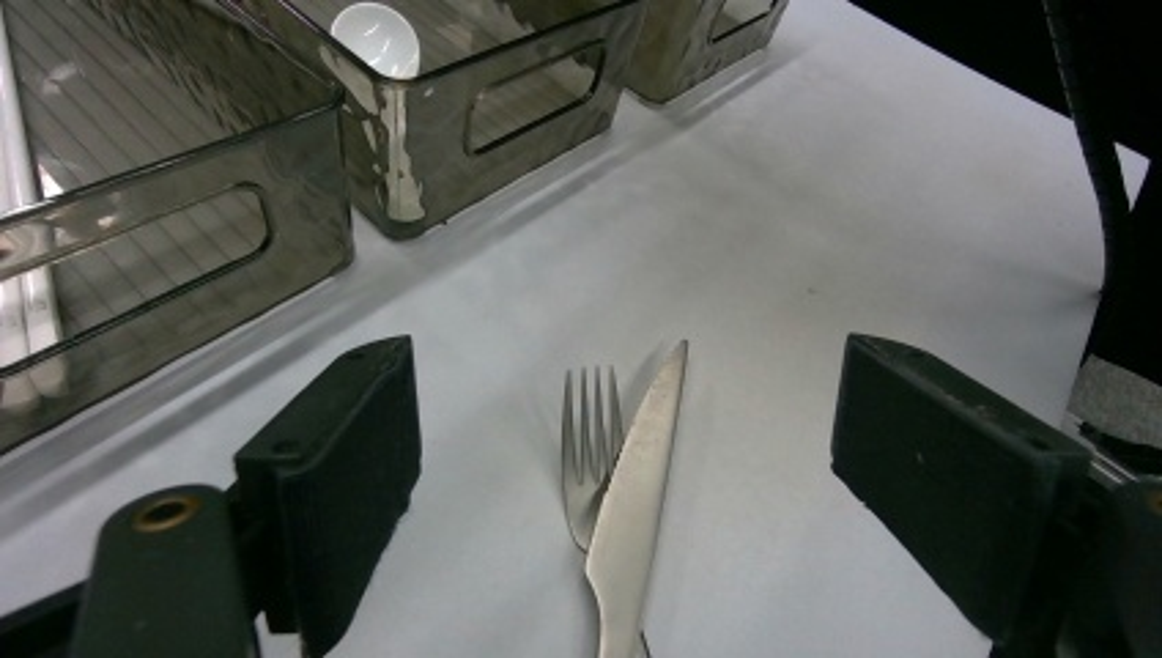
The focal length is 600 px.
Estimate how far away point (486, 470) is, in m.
0.20
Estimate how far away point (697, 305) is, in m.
0.27
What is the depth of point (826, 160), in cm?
35.8
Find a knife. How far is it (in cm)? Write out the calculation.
Position in the image: (617, 560)
Opposite edges: (607, 492), (661, 502)
Apparent size = √((661 - 607)² + (502 - 492)²) = 55 px
Physical size ≈ 1.9 cm
Distance from the camera = focal length · physical size / apparent size = 600 · 1.9 / 55 = 20.7 cm
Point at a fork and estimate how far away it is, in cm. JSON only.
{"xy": [590, 451], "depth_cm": 21.4}
